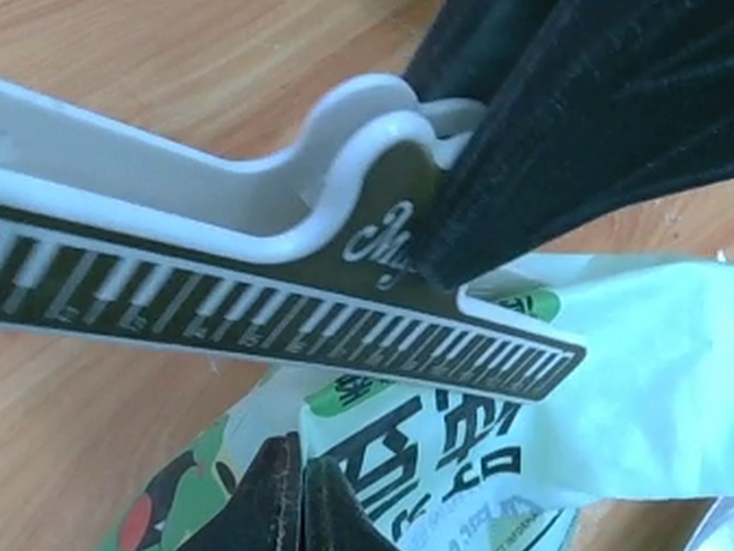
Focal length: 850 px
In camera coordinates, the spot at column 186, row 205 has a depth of 4.6 in.
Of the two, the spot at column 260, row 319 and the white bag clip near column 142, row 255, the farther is the spot at column 260, row 319.
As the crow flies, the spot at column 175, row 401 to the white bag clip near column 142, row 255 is 7.9 in.
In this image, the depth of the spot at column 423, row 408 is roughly 6.1 in.
